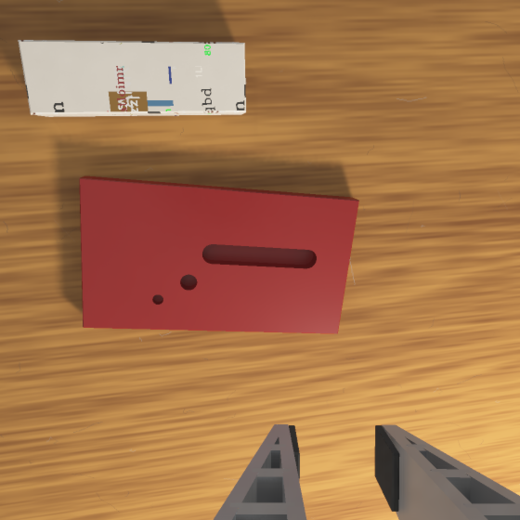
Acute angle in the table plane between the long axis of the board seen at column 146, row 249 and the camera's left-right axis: 5 degrees
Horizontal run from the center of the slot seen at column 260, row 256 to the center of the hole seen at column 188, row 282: 2 inches
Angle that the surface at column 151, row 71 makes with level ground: 0 degrees
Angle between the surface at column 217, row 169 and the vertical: 90 degrees
